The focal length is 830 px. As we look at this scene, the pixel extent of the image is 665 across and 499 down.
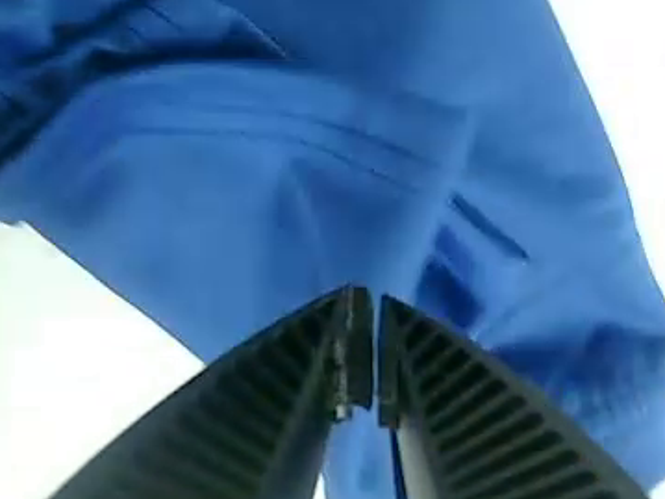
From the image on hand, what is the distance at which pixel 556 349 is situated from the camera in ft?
0.667

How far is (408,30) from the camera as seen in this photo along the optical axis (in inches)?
7.39

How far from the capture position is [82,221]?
0.193 metres

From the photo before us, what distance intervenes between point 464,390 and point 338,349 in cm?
2.2

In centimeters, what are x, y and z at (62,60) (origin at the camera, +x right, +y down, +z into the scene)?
(-5.8, -4.1, 18.6)

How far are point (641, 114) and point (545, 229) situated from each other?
4.2 centimetres

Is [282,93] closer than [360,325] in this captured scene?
No

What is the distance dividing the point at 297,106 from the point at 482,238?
0.053 metres

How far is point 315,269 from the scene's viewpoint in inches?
7.64

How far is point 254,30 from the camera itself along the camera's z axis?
0.189 meters

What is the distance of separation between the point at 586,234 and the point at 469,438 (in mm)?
116

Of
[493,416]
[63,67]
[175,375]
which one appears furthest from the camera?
[175,375]

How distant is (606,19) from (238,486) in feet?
0.515

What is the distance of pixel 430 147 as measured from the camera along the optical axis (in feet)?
0.617

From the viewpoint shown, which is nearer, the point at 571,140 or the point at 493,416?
the point at 493,416

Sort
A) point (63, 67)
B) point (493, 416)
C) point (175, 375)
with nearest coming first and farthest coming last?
point (493, 416) < point (63, 67) < point (175, 375)

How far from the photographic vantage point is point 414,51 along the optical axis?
0.188 meters

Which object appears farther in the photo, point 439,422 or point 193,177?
point 193,177

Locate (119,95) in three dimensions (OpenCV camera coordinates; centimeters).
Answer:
(-4.6, -3.3, 18.4)

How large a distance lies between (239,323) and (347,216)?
0.036 m

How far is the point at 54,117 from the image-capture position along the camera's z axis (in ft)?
0.604

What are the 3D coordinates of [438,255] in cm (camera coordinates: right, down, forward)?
(2.5, 0.1, 19.6)

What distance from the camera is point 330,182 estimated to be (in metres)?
0.192
